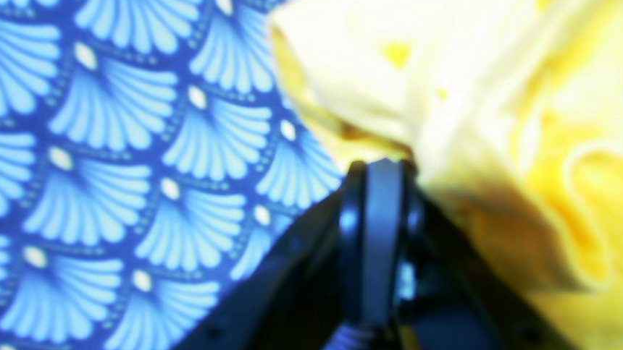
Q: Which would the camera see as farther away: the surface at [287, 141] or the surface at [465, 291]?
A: surface at [287, 141]
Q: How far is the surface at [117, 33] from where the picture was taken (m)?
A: 0.130
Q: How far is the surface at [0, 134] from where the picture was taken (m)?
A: 0.129
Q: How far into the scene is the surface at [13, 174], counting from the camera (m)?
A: 0.129
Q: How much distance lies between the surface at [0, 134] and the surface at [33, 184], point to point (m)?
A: 0.016
